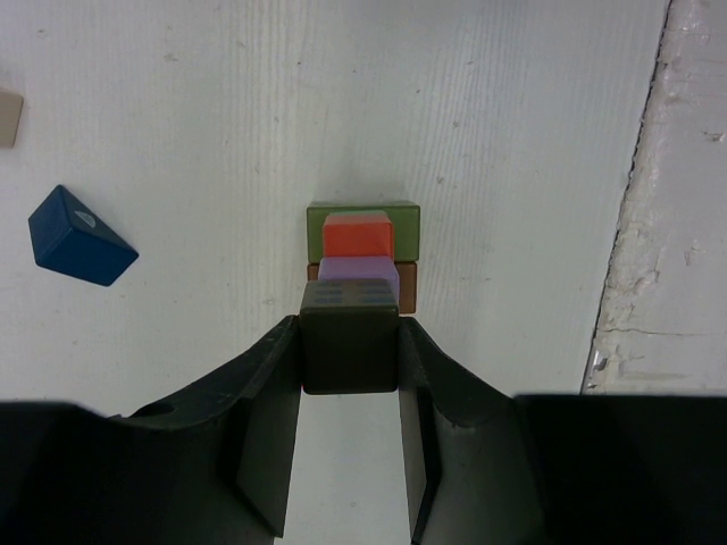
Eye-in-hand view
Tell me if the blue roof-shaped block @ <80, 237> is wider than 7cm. no
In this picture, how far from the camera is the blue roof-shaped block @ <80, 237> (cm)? about 23.0cm
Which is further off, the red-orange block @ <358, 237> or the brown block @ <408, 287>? the brown block
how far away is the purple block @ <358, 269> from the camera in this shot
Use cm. about 18.0cm
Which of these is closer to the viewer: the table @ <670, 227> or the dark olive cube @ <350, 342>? the dark olive cube
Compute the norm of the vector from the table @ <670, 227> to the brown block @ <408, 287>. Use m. about 0.167m
